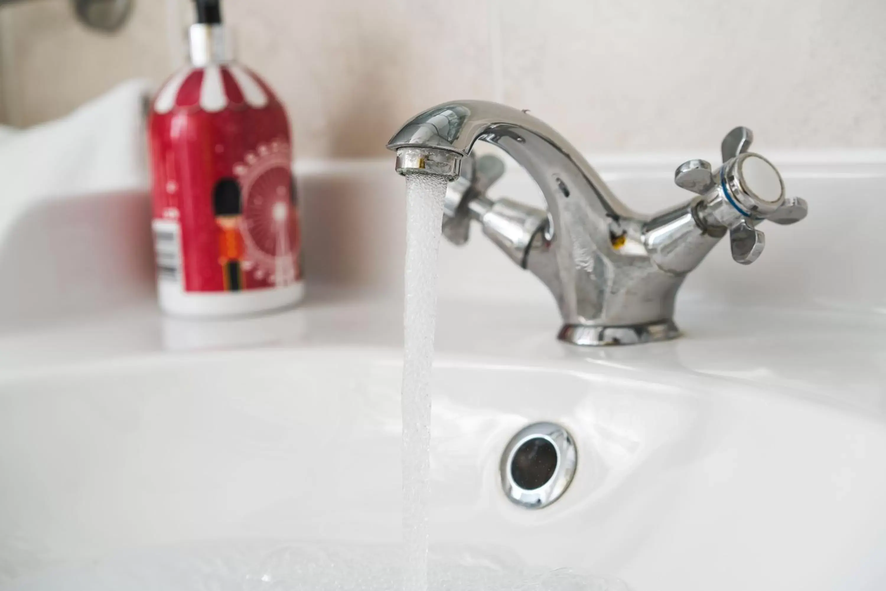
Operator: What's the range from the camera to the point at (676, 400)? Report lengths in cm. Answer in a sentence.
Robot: The distance between the lens and the point at (676, 400) is 49.7 cm.
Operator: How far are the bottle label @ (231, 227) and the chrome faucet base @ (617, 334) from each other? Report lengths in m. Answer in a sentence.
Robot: A string stretched from the bottle label @ (231, 227) to the chrome faucet base @ (617, 334) would measure 0.205 m.
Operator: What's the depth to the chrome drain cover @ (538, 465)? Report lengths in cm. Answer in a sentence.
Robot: The chrome drain cover @ (538, 465) appears at a camera distance of 51.6 cm.
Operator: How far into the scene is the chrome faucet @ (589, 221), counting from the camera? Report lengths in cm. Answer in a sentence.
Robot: The chrome faucet @ (589, 221) lies at roughly 53.5 cm from the camera.
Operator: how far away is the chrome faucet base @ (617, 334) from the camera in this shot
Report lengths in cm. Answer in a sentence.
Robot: The camera sees the chrome faucet base @ (617, 334) at a depth of 54.8 cm.
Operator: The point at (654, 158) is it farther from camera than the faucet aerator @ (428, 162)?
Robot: yep
